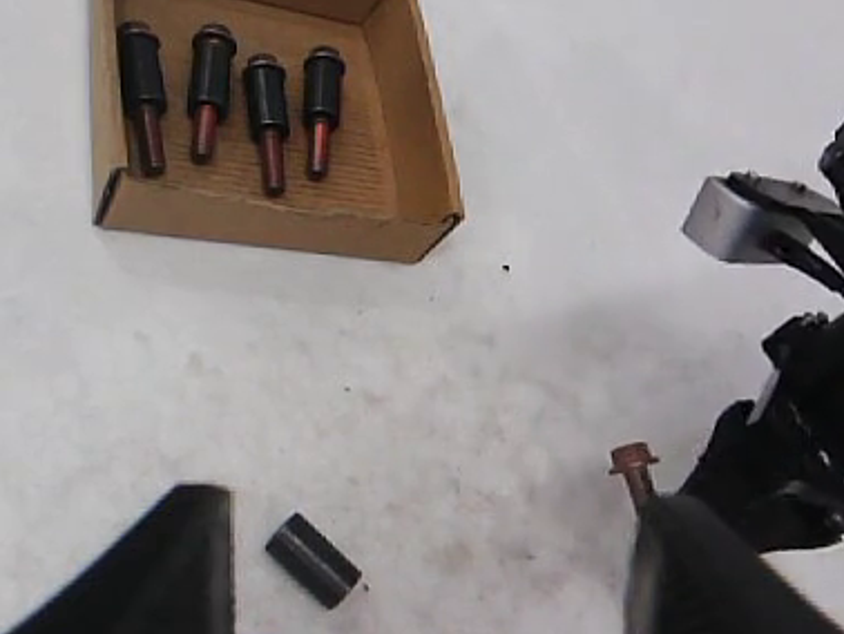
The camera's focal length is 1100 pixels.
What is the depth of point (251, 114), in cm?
50.3
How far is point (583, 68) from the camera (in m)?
0.654
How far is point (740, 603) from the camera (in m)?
0.091
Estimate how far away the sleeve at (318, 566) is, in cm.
39.4
